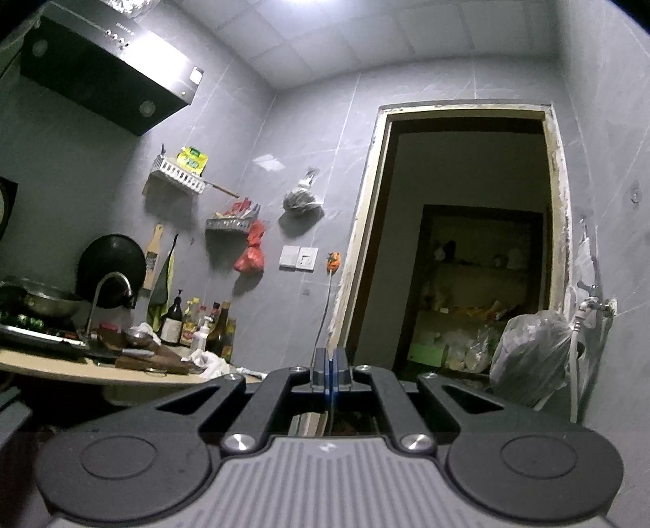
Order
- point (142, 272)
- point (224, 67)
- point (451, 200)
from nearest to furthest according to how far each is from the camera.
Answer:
point (142, 272), point (224, 67), point (451, 200)

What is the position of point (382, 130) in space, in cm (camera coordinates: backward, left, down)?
(-116.7, -22.8, -65.7)

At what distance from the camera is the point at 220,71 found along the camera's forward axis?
1.264 metres

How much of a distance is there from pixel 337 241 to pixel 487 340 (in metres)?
1.423

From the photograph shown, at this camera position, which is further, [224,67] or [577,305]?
[224,67]

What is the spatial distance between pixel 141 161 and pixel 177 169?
17.8cm

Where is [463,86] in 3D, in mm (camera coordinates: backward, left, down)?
(-1003, -579, -848)

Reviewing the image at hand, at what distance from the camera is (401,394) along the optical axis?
0.251 ft

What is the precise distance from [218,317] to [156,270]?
1.219 feet

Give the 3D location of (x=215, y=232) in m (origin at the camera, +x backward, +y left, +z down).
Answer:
(-1.443, 0.580, -0.258)

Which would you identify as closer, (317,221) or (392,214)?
(317,221)

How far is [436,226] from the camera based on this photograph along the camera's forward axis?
2281 millimetres

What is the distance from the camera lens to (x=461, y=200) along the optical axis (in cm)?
211.7

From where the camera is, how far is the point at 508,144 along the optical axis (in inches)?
68.16

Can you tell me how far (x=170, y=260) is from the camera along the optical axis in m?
1.255

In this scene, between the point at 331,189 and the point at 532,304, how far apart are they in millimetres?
1511

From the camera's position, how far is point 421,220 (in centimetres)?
225.5

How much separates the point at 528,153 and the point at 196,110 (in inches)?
86.03

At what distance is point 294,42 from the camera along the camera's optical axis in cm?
120.2

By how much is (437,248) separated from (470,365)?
3.034 feet

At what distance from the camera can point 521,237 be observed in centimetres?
188.3

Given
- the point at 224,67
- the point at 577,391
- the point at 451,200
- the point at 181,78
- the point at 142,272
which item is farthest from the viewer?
the point at 451,200

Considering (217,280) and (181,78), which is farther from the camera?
(217,280)
